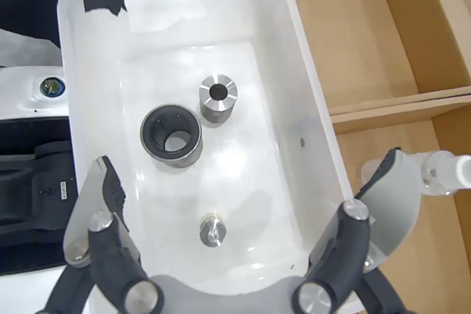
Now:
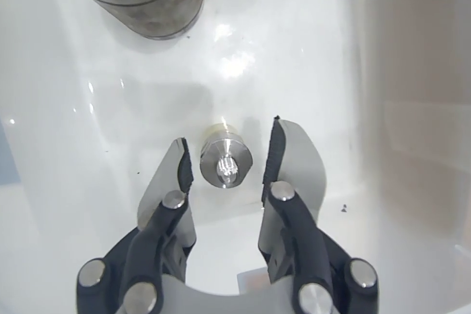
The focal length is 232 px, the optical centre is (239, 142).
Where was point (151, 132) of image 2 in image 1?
[170, 220]
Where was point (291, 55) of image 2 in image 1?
[250, 173]
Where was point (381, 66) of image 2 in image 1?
[296, 178]
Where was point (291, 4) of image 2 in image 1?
[248, 147]
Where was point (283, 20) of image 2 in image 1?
[244, 156]
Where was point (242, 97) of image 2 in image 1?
[223, 197]
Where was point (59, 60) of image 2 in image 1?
[124, 180]
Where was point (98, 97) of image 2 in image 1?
[142, 200]
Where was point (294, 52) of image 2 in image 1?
[251, 171]
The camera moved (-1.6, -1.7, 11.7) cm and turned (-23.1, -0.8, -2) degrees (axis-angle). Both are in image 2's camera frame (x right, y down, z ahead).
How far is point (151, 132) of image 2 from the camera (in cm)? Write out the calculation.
Same point in image 1: (170, 220)
Lens distortion: small
Without the rotation = (170, 220) rotated by (23.1, 0.8, 2) degrees = (176, 121)
Parallax in x = 176 - 151 = 25 px
Pixels from centre = 176 - 239 = -63 px
Depth = (focal length · move right - pixels from centre · move ahead) / parallax = (232 · (-1.6) - (-63) · 11.7) / 25 = (-371.2 - (-737.1)) / 25 = 365.9 / 25 = 14.6 cm
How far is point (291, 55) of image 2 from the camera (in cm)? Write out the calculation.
Same point in image 1: (250, 173)
Lens distortion: small
Without the rotation = (250, 173) rotated by (23.1, 0.8, 2) degrees = (254, 78)
Parallax in x = 254 - 291 = -37 px
Pixels from centre = 254 - 239 = 15 px
Depth = (focal length · move right - pixels from centre · move ahead) / parallax = (232 · (-1.6) - 15 · 11.7) / (-37) = (-371.2 - 175.5) / (-37) = -546.7 / (-37) = 14.8 cm
